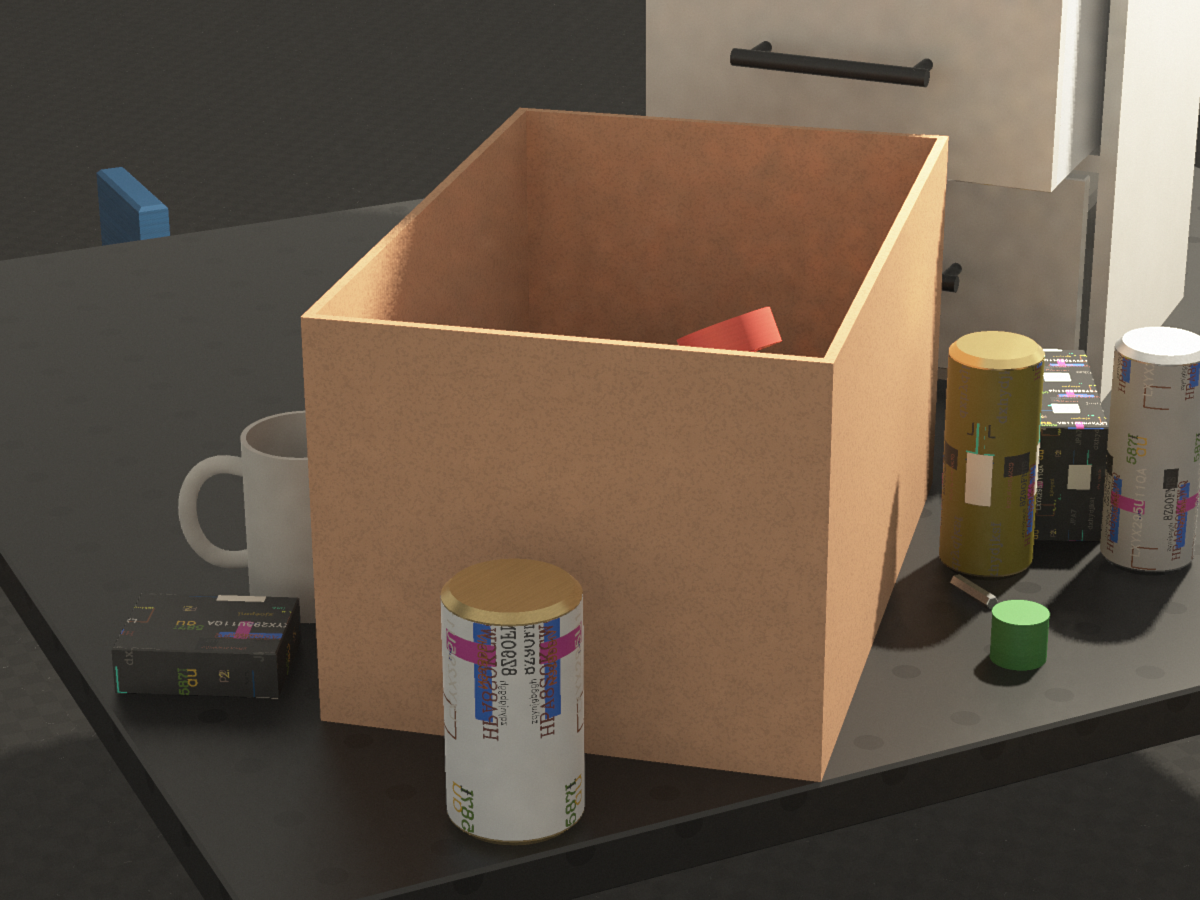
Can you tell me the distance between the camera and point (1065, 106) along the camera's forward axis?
1679 millimetres

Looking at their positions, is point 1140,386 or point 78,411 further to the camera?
point 78,411

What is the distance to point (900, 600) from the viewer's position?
153.9 centimetres

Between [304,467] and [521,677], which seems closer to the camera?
[521,677]

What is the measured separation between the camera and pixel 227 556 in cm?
153.3

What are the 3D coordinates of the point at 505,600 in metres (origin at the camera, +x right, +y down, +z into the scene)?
(-0.043, 0.069, 1.262)

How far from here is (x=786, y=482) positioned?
1295 millimetres

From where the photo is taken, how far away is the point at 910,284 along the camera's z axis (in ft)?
4.931

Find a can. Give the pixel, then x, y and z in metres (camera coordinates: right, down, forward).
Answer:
[1153,452], at (0.308, 0.001, 1.534)

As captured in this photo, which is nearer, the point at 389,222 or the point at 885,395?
the point at 885,395

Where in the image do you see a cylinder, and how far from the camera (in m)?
[1019, 635], 1.452 m

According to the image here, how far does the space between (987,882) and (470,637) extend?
4.058 feet

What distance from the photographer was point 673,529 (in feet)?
4.330

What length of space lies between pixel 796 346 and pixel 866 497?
275 mm

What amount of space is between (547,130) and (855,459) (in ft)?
1.283

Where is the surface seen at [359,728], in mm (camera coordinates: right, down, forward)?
(-123, 142, 1404)

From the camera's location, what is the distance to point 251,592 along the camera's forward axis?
1.533m

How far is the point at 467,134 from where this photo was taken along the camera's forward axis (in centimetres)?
452.5

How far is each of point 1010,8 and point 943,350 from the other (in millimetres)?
273
